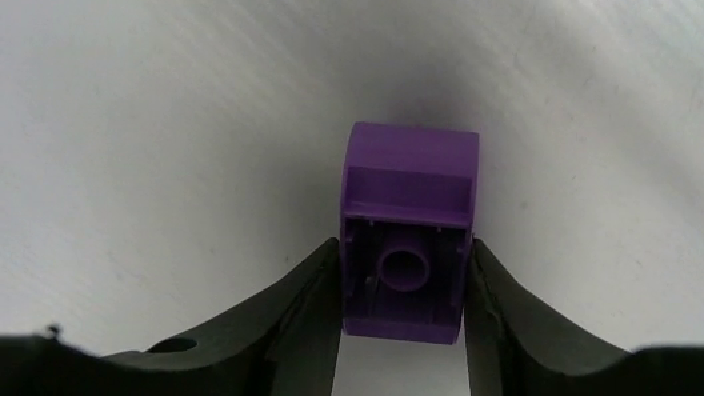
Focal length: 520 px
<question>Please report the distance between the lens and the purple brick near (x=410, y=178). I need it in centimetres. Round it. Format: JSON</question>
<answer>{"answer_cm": 12}</answer>
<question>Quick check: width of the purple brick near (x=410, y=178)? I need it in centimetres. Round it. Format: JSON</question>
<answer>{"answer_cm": 3}</answer>
